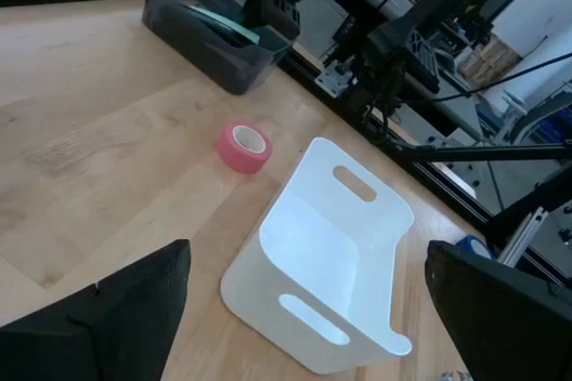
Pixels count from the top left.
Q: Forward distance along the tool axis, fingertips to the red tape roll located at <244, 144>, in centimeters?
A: About 30.6 cm along the axis.
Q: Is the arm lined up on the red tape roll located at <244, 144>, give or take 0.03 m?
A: No
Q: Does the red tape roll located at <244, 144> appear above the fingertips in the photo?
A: Yes.
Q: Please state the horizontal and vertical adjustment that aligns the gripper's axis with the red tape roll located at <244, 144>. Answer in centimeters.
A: You'd move 4.4 cm left and 3.5 cm down.
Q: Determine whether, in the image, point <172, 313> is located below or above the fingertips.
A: In the image, point <172, 313> is below the fingertips.
